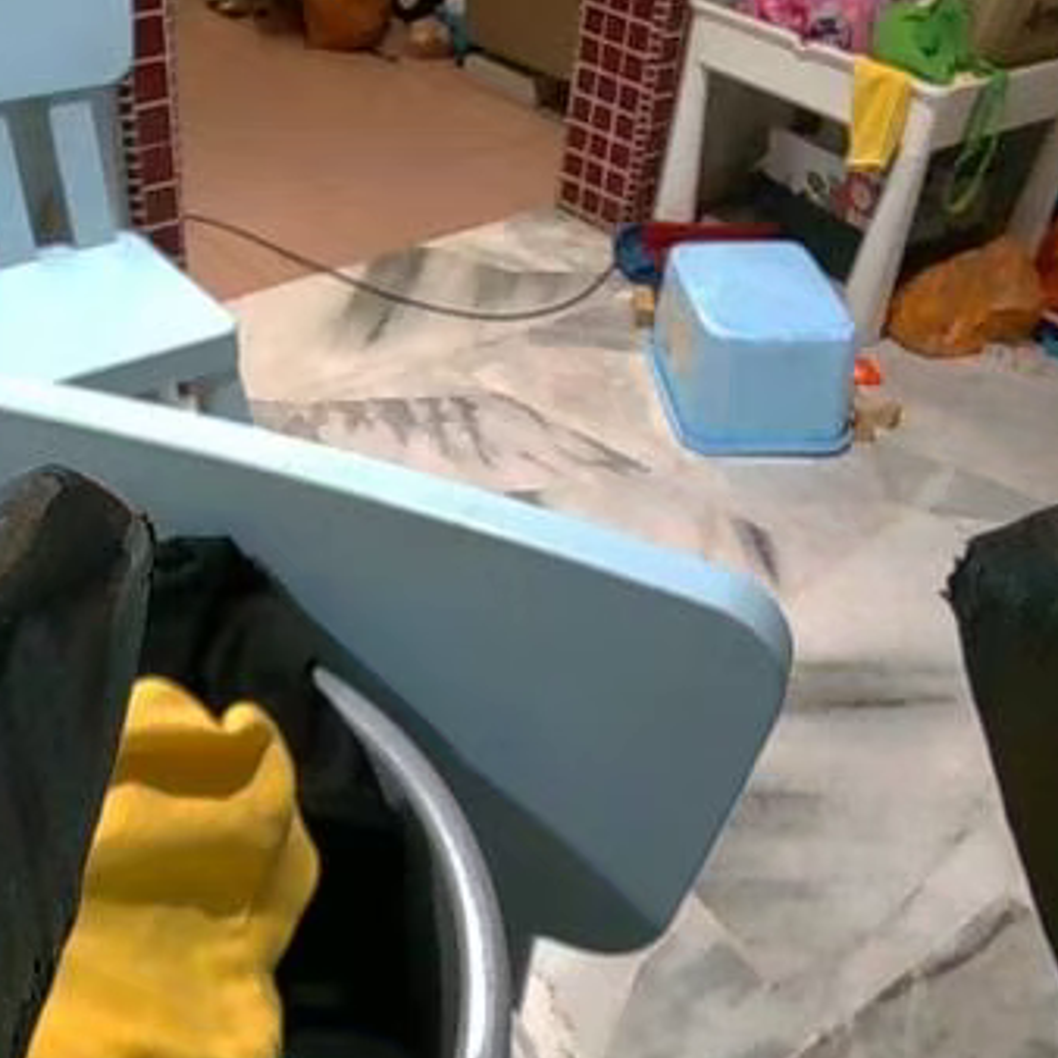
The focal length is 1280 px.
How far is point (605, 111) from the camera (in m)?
2.023
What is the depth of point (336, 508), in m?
0.483
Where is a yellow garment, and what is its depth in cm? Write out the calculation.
Pixel: (881, 92)
Edges: (876, 169), (884, 62)
Size in pixels = sqrt((884 - 876)^2 + (169 - 62)^2) = 107 px
Real size: about 13.7 cm
Depth = focal length * real size / size in pixels = 1280 * 13.7 / 107 = 163.9 cm
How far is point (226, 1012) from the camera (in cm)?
33.2
